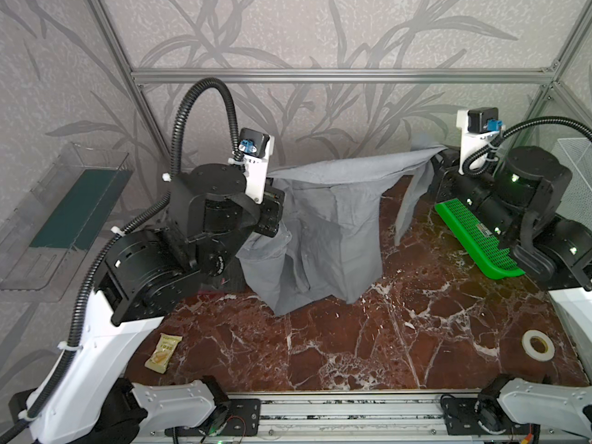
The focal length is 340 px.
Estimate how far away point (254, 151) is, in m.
0.42
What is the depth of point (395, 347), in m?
0.86
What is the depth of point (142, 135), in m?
1.07
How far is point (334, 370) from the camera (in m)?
0.83
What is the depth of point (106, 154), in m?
0.89
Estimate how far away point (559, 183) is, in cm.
37.5
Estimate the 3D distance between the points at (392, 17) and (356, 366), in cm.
88.3
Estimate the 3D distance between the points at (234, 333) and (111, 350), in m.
0.57
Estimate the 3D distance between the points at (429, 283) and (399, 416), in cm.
35.1
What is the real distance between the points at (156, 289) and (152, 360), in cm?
64.5
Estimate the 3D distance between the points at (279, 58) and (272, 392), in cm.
86.5
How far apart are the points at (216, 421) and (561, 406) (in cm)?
60.0
